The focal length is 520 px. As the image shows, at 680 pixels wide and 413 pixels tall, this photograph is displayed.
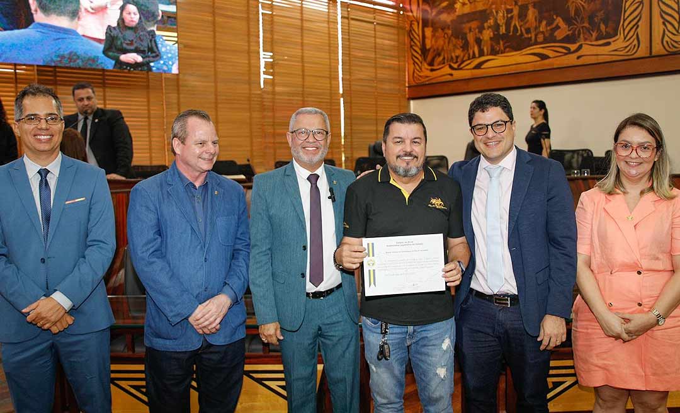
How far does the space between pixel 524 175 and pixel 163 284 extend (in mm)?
1620

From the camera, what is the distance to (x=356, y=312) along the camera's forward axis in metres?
2.41

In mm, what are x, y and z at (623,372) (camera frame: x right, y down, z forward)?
(1232, 721, 2270)

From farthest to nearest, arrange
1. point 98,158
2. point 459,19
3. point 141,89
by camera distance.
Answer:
point 459,19 > point 141,89 > point 98,158

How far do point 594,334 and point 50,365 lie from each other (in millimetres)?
2402

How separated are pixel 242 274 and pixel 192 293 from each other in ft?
0.78

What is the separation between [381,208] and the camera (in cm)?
217

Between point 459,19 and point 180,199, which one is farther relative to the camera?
point 459,19

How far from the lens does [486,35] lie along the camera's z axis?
9750 millimetres

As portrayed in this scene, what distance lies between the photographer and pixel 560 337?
2.20 m

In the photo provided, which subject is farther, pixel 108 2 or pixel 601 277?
pixel 108 2

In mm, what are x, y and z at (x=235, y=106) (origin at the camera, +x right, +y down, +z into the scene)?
(-1837, -1771, 9211)

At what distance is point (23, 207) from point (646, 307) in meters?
2.72

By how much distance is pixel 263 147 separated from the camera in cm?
954

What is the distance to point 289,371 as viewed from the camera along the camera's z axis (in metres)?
2.35

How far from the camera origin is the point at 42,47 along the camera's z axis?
22.5ft

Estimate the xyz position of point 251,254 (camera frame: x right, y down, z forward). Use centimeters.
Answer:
(-40, 22, 236)

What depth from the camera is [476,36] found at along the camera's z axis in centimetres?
991

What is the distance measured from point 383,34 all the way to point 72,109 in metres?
6.24

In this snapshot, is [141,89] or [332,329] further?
[141,89]

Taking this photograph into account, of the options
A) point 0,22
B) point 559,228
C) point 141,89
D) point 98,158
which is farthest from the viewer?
point 141,89

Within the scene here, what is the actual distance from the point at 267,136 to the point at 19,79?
3.91 meters

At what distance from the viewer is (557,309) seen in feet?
7.14
